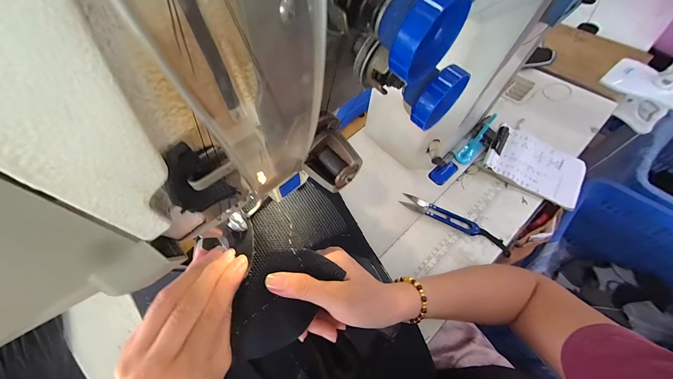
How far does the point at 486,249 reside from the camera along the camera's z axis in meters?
0.410

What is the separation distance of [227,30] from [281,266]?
0.184m

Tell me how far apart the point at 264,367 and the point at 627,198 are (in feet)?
2.969

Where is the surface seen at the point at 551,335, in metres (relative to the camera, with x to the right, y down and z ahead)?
(0.226, 0.153, 0.299)

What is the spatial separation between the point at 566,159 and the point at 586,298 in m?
0.653

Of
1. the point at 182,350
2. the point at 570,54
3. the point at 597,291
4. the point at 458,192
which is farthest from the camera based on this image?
the point at 597,291

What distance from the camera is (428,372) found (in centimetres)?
33.9

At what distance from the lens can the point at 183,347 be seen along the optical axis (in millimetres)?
170

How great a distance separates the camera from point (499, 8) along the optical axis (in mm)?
234

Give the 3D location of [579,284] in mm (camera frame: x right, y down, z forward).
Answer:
(738, 287, 863)

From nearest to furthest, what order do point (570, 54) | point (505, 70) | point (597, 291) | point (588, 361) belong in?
point (588, 361) < point (505, 70) < point (570, 54) < point (597, 291)

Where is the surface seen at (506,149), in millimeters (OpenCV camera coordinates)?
(292, -69, 490)

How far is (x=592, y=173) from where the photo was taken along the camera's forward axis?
91.1 cm

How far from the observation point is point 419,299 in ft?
0.887

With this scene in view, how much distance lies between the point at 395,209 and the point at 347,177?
33.9 centimetres

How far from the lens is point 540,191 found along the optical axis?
453mm

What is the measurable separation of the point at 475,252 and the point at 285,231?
0.306m

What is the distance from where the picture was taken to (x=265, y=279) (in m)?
0.221

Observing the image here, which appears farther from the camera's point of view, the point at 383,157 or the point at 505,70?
the point at 383,157

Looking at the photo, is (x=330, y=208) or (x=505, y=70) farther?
(x=505, y=70)

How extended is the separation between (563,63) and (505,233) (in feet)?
1.898

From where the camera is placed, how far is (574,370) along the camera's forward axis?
0.833ft

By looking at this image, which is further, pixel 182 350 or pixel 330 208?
pixel 330 208
